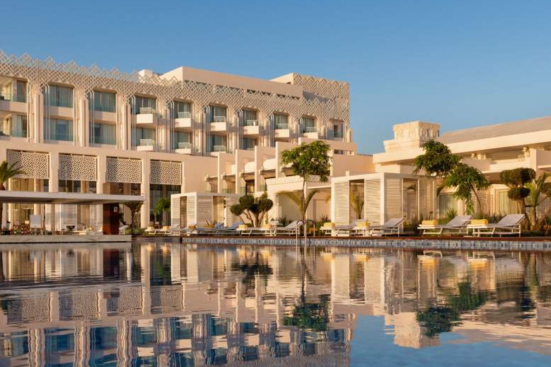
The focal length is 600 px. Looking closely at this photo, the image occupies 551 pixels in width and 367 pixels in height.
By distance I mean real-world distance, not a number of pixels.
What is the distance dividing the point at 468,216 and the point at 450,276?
51.1ft

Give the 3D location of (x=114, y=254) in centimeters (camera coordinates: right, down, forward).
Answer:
(-479, 210, 1765)

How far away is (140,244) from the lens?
26.2 m

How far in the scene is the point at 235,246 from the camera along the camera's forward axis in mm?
22978

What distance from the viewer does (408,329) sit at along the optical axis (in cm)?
467

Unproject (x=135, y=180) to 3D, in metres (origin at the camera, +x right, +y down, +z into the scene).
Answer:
(-10.20, -0.17, 43.83)

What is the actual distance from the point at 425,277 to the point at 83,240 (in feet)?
67.0

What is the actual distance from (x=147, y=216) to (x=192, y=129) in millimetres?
9218

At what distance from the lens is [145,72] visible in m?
50.0

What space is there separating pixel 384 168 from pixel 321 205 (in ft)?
13.5

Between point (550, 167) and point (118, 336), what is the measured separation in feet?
79.6

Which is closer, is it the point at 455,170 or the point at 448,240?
the point at 448,240

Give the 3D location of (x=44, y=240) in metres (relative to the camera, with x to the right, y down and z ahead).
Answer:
(-10.11, 2.51, 26.05)

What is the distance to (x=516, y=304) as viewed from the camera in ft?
19.8

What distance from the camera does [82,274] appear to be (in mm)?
10302

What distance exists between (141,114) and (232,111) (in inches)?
317

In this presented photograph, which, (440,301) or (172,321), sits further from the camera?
(440,301)

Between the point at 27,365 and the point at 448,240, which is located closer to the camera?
the point at 27,365

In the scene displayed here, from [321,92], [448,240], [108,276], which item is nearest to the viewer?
[108,276]

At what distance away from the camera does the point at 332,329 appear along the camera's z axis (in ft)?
15.3

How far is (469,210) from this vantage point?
26.7 m

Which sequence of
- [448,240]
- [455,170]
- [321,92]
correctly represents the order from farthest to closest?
[321,92] > [455,170] > [448,240]

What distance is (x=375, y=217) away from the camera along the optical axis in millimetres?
26206
